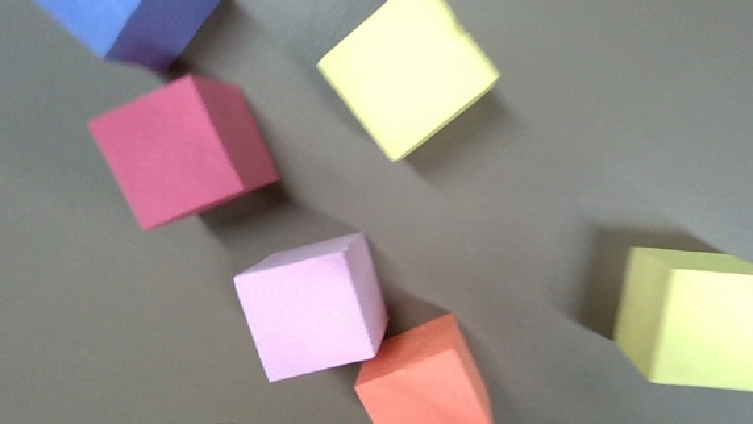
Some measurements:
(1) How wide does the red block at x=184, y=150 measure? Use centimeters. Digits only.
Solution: 8.0
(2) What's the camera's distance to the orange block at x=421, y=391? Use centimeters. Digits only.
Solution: 27.6
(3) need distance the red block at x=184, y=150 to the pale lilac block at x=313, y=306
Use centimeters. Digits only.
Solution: 10.0
